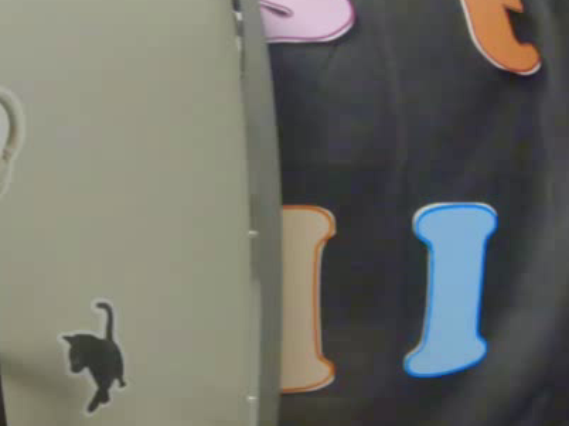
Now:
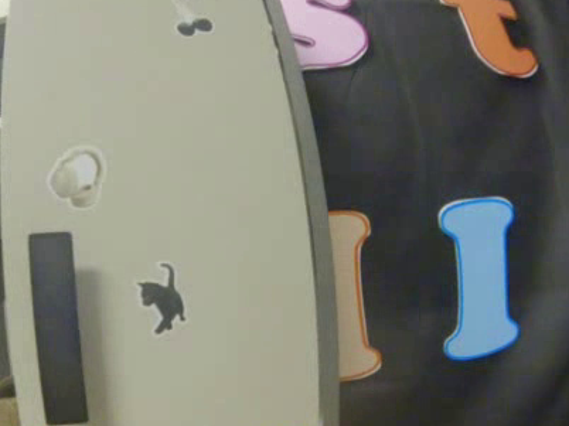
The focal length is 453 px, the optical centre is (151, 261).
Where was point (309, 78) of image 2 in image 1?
[278, 50]
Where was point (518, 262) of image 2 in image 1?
[495, 276]
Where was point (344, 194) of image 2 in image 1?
[309, 187]
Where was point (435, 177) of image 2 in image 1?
[413, 175]
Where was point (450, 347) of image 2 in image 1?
[411, 363]
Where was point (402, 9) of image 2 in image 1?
out of view
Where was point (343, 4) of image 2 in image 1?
out of view
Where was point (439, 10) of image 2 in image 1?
out of view
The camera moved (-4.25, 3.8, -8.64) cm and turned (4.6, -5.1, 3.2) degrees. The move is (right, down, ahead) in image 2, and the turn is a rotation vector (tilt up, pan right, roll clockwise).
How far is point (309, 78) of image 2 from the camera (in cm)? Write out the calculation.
Same point in image 1: (278, 50)
Lens distortion: too large to triangulate
Estimated depth ≈ 70.8 cm
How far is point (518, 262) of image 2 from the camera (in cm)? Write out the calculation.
Same point in image 1: (495, 276)
Lens distortion: too large to triangulate
Estimated depth ≈ 61.4 cm
